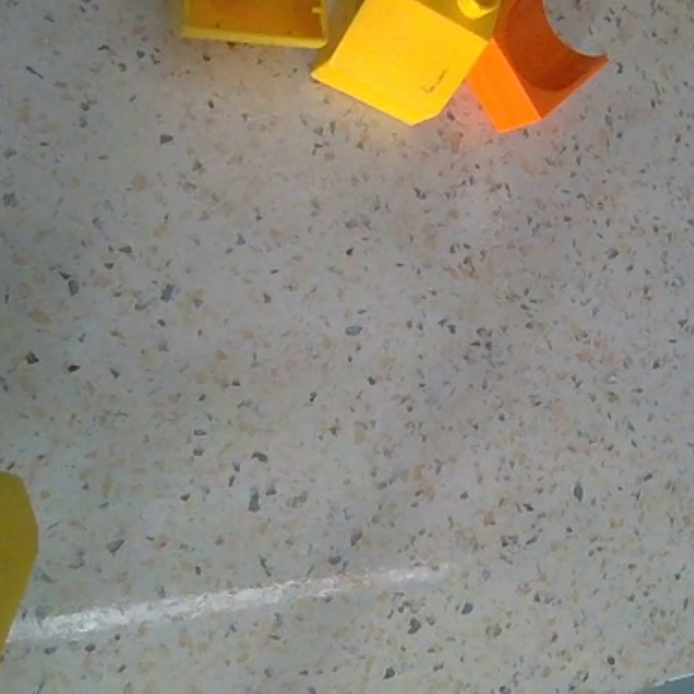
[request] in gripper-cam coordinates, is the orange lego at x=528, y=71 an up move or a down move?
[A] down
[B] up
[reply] [B] up
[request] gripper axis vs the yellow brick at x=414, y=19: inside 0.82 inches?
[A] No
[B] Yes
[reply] [A] No
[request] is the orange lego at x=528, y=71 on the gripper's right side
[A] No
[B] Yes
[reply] [B] Yes
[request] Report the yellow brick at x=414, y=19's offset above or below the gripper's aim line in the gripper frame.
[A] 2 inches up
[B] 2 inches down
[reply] [A] 2 inches up
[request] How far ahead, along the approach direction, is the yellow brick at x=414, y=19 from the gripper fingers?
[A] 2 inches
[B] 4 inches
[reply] [B] 4 inches
